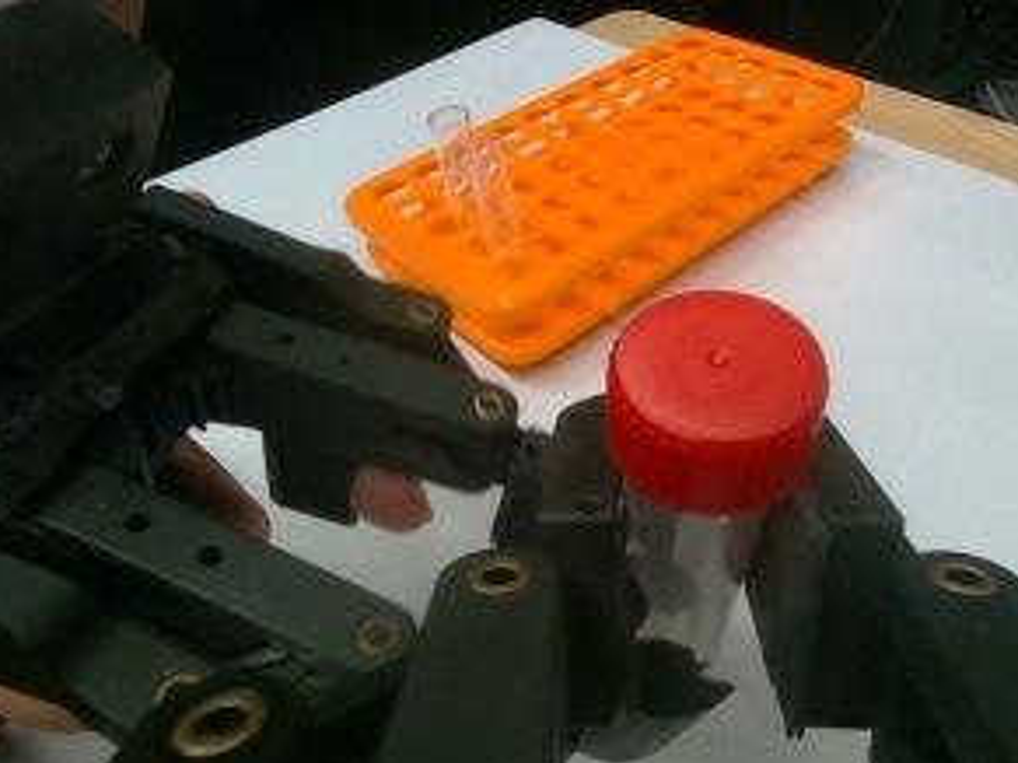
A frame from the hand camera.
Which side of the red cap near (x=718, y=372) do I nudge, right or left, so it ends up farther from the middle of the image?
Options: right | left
left

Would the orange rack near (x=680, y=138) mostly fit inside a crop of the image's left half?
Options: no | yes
no

